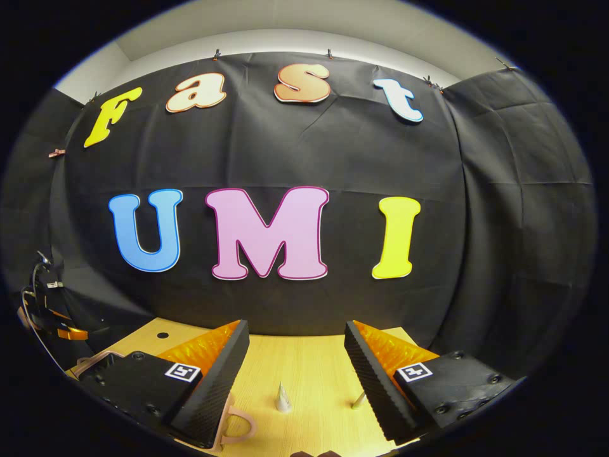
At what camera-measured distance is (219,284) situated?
0.608 metres

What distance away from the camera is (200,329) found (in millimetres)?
680

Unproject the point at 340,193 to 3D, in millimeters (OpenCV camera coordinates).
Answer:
(110, -120, 599)

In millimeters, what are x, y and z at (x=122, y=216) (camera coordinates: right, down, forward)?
(-665, -59, 521)

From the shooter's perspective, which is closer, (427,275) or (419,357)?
(419,357)

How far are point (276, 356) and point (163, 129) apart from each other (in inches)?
39.18

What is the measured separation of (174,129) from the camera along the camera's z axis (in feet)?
1.702

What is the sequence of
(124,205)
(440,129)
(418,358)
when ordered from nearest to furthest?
(418,358) < (124,205) < (440,129)

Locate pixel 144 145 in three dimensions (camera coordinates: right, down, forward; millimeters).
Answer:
(-571, -352, 507)

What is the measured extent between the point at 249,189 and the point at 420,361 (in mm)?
584

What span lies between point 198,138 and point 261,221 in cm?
38.2

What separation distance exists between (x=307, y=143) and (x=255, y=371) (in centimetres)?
82.8

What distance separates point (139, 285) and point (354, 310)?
0.848m

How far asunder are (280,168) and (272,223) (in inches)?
7.35

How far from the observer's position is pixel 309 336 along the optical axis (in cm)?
68.9

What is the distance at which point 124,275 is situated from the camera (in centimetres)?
56.5

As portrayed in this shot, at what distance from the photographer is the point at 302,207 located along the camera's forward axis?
1.921 ft

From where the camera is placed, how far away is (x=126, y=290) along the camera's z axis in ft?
1.919

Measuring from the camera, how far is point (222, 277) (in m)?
0.600

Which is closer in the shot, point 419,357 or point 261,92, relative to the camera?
point 419,357

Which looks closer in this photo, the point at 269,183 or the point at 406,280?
the point at 269,183

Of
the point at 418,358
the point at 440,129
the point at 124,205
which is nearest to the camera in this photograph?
the point at 418,358

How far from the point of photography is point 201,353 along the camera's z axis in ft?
0.275
